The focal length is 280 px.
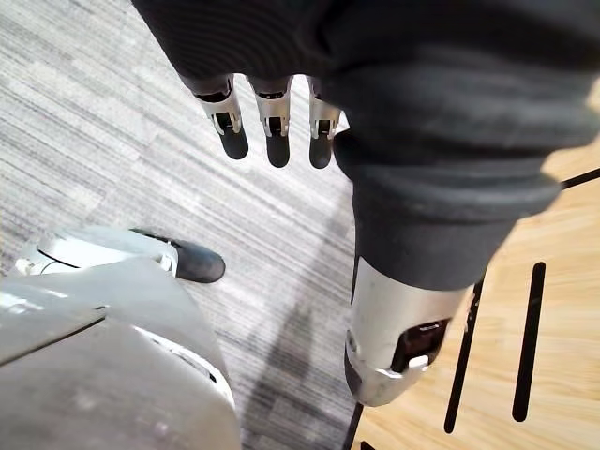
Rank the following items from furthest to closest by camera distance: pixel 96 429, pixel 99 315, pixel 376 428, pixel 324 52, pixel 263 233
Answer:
pixel 263 233, pixel 376 428, pixel 99 315, pixel 96 429, pixel 324 52

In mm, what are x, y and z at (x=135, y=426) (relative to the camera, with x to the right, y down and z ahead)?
(-77, 86, 126)

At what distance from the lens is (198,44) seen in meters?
0.08

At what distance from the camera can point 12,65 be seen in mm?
533

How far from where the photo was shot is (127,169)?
1.847ft

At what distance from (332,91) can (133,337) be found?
0.19 m

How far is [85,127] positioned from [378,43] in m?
0.70

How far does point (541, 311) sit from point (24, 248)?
30.00 inches

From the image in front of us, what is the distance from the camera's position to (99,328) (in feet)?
0.56

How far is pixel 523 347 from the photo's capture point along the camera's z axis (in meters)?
0.33

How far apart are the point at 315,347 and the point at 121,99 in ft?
2.18

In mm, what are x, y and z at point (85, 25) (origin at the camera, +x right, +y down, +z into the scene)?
(-473, -443, 597)

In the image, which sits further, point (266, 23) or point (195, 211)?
point (195, 211)

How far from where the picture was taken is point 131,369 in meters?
0.15

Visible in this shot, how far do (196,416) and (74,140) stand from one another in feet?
2.01

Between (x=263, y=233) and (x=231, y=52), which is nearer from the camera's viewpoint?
(x=231, y=52)

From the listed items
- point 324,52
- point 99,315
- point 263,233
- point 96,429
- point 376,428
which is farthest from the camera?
point 263,233

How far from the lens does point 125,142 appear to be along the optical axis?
573 mm

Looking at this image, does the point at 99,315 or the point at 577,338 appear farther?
the point at 577,338

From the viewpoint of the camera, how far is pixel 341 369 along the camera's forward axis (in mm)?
628

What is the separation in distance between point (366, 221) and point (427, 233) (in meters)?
0.01

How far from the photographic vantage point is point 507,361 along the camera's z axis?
34.1cm

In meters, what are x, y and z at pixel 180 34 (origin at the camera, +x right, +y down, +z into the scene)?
(-0.034, -0.053, 0.075)
